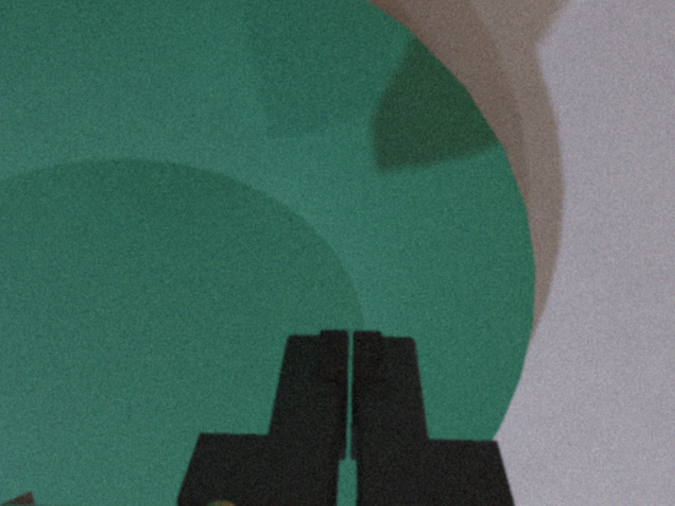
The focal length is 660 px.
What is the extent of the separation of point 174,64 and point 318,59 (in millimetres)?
31

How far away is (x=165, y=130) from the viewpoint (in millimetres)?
152

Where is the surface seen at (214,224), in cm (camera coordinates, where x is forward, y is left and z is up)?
(17.0, 3.1, 0.7)

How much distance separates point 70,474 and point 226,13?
5.47 inches

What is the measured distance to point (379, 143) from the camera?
6.49 inches

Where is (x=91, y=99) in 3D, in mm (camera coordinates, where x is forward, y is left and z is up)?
(142, 52, 33)

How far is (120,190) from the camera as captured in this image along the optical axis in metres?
0.16

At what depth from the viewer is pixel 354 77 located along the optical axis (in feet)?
0.50

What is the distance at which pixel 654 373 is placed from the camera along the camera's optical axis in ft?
0.86

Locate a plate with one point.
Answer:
(153, 221)

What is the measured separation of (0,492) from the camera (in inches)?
7.43

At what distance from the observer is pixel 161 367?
0.18m

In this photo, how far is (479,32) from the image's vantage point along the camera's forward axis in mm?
172

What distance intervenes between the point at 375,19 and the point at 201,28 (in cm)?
3.7
